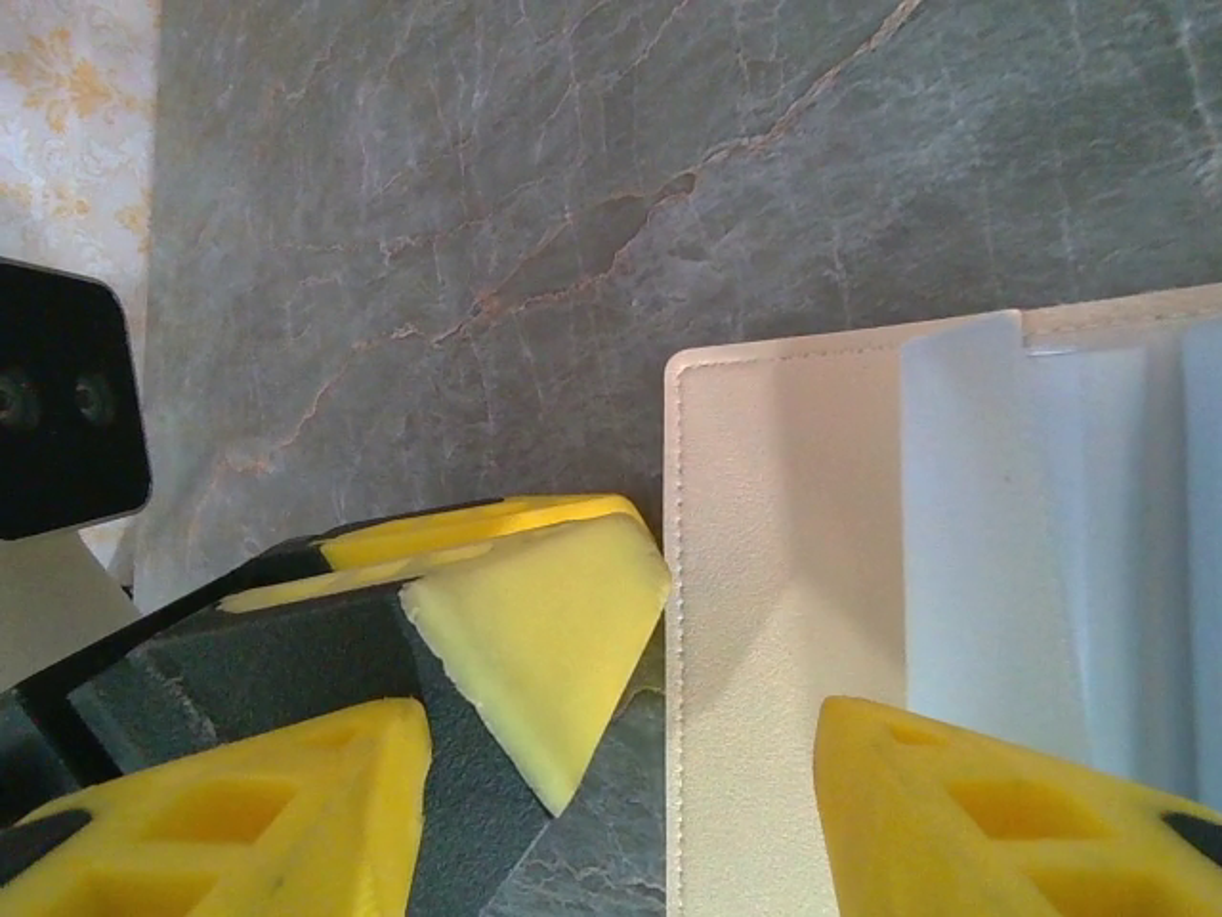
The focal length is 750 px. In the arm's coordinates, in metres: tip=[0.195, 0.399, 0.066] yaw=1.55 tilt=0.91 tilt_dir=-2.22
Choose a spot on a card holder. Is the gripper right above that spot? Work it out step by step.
Card holder: at (783, 631)
Going straight down, the gripper lands at: (800, 673)
Gap right in the image ≈ -0.003 m
Gap up in the image ≈ 0.007 m
Image right, in the arm's axes = (cos(yaw), sin(yaw)) = (cos(1.55), sin(1.55)) = (0.021, 1.000)
Image up, in the arm's axes = (-sin(yaw), cos(yaw)) = (-1.000, 0.021)
Move = gap right * image right + gap up * image up = -0.003 * (0.021, 1.000) + 0.007 * (-1.000, 0.021) = (-0.007, -0.003) m
New position = tip + move = (0.195, 0.399) + (-0.007, -0.003) = (0.188, 0.396) m
Distance to move = sqrt((-0.007)^2 + (-0.003)^2) = 0.008 m
Lined up (within 0.02 m)? 0.008 < 0.02, so yes
